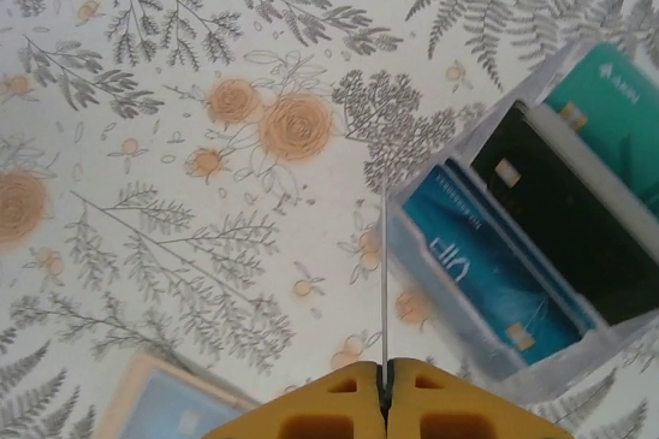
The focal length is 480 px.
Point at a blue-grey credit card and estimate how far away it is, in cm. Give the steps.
Location: (463, 241)
Edges: (420, 184), (554, 353)
Span in the image = sqrt((554 - 420)**2 + (353 - 184)**2) = 216 px
True span ~ 8.6 cm
Depth = focal length * true span / span in the image = 480 * 8.6 / 216 = 19.1 cm
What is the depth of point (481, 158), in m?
0.21
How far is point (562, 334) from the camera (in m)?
0.18
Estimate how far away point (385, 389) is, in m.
0.08
